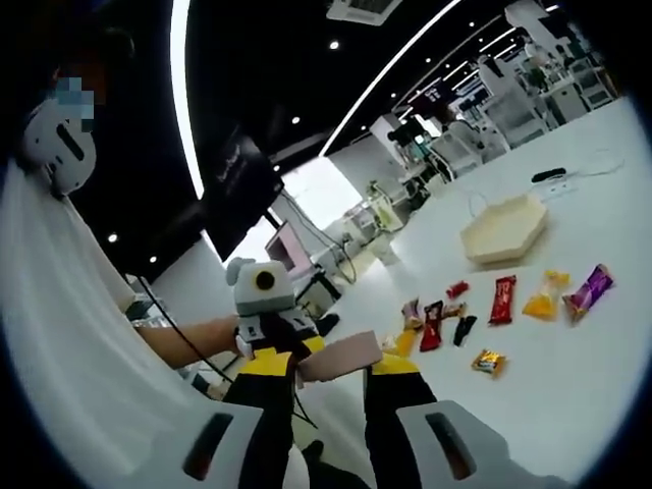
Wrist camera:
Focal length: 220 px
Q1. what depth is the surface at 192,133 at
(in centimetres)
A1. About 156.5 centimetres from the camera.

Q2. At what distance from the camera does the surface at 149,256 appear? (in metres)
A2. 3.205 metres or so.

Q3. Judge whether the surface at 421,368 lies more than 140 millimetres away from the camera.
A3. yes

